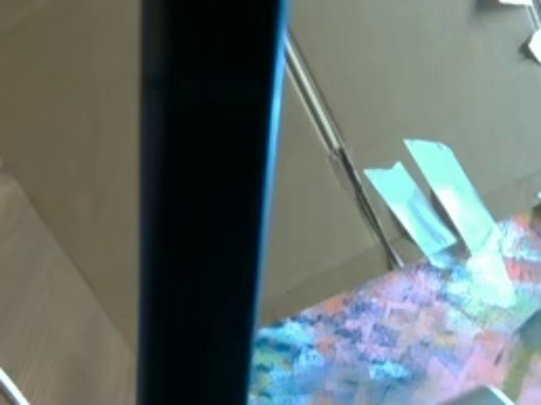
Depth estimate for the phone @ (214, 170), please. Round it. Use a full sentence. The camera is separated from the phone @ (214, 170) by 5 centimetres.
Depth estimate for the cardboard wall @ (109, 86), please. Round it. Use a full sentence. Judging by eye, the cardboard wall @ (109, 86) is 94 centimetres from the camera.
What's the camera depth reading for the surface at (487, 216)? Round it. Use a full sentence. In this image, the depth of the surface at (487, 216) is roughly 110 centimetres.
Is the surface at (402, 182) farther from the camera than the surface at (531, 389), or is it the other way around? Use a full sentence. Of the surface at (402, 182) and the surface at (531, 389), the more distant from the viewpoint is the surface at (531, 389).
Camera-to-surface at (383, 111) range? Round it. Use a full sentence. Measured from the camera, the surface at (383, 111) is 101 centimetres away.
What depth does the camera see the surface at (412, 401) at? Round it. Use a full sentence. From the viewpoint of this photo, the surface at (412, 401) is 122 centimetres away.
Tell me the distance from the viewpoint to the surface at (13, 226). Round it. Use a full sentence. Measured from the camera, the surface at (13, 226) is 89 centimetres away.
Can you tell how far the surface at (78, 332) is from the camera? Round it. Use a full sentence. In camera coordinates, the surface at (78, 332) has a depth of 93 centimetres.
